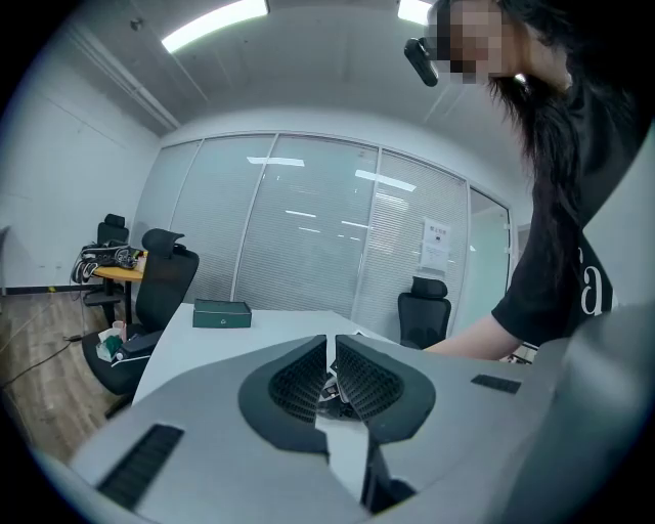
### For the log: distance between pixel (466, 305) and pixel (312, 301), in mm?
Roughly 1549 millimetres

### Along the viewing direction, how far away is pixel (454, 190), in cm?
Roughly 130.6 centimetres

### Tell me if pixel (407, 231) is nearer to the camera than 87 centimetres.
No

